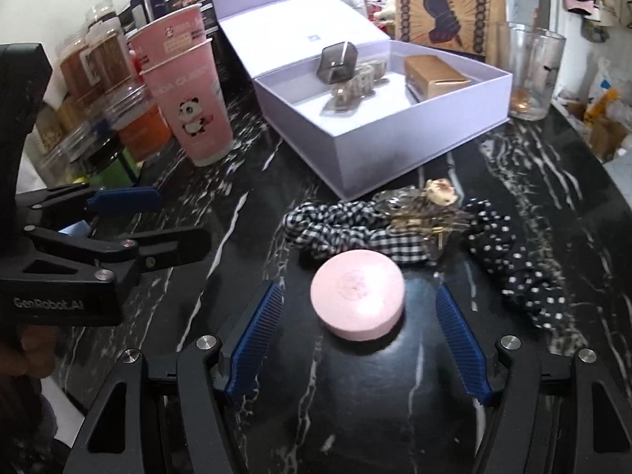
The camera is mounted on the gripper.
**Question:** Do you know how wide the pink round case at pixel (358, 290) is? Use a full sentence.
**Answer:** Side to side, the width of the pink round case at pixel (358, 290) is about 49 mm.

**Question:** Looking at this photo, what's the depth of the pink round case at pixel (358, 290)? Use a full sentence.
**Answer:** The camera sees the pink round case at pixel (358, 290) at a depth of 143 mm.

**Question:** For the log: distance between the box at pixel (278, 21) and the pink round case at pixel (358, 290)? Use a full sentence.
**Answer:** The box at pixel (278, 21) and the pink round case at pixel (358, 290) sit about 441 mm from each other.

